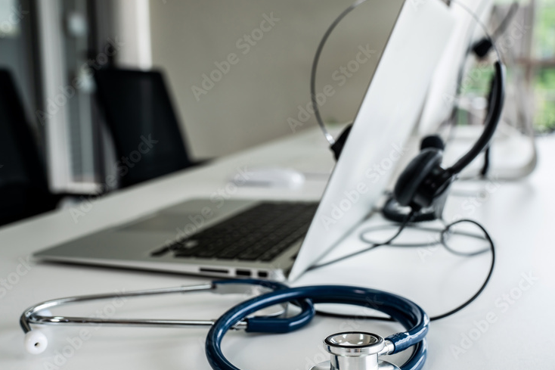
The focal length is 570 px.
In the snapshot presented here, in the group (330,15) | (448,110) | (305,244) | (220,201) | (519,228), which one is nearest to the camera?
(305,244)

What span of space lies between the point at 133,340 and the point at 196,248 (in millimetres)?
207

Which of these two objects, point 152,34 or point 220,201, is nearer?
point 220,201

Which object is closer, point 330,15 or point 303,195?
point 303,195

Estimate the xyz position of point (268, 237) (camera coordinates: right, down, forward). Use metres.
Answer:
(-0.01, 0.06, 0.68)

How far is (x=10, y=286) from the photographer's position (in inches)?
22.2

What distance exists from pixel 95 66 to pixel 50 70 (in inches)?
16.9

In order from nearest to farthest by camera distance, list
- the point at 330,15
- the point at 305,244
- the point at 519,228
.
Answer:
the point at 305,244 → the point at 519,228 → the point at 330,15

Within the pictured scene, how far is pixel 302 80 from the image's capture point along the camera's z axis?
12.9 feet

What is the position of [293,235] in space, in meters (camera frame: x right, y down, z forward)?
(0.02, 0.06, 0.68)

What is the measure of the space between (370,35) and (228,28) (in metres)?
1.04

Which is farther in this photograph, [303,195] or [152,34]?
[152,34]

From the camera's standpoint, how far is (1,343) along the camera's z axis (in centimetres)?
43

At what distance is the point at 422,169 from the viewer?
2.03 feet

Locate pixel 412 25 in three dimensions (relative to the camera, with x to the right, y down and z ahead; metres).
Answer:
(0.13, -0.15, 0.54)

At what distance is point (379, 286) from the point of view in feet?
1.82

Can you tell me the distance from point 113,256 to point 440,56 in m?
0.52

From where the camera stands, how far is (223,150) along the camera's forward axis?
4.28m

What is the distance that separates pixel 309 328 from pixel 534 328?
0.18 metres

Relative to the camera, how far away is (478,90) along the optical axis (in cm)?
335

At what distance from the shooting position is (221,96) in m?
4.19

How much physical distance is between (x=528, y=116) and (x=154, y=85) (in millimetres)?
1458

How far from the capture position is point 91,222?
841 mm
